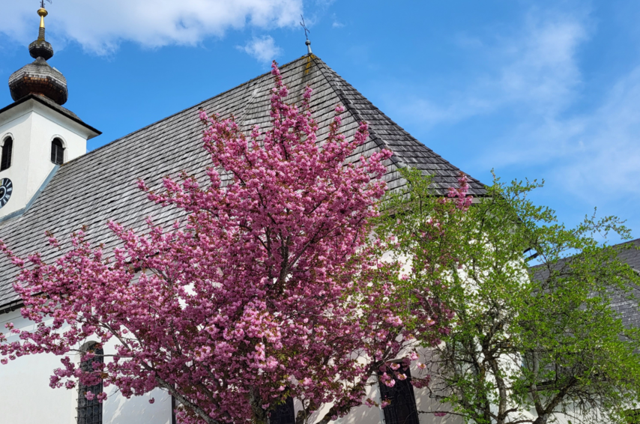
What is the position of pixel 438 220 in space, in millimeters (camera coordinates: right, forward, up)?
(1679, 8569, -123)

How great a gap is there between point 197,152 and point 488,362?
382 inches

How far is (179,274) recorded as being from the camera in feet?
27.4

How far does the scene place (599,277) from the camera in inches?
327

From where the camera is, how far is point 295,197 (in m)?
7.18

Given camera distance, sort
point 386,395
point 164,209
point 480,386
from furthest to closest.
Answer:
1. point 164,209
2. point 386,395
3. point 480,386

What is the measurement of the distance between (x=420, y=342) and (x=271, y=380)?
232 cm

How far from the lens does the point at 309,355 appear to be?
26.2 ft

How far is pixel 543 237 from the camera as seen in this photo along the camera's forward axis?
8541 millimetres

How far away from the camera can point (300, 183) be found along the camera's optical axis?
748 cm

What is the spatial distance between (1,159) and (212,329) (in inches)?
689

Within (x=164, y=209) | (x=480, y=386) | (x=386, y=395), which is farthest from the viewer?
(x=164, y=209)

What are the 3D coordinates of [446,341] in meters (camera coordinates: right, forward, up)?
(1.68, 8.01, -1.72)

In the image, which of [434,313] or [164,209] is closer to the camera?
[434,313]

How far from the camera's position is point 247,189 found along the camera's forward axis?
287 inches

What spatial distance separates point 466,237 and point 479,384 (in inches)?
77.3

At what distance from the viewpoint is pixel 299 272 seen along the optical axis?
8.13 meters

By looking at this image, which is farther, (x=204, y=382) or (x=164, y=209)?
(x=164, y=209)

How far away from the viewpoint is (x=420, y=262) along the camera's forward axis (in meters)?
8.30

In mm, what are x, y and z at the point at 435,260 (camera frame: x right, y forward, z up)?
(1596, 8294, -667)

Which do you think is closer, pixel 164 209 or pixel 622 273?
pixel 622 273

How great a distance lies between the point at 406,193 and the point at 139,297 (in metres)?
4.23

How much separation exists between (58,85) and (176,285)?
667 inches
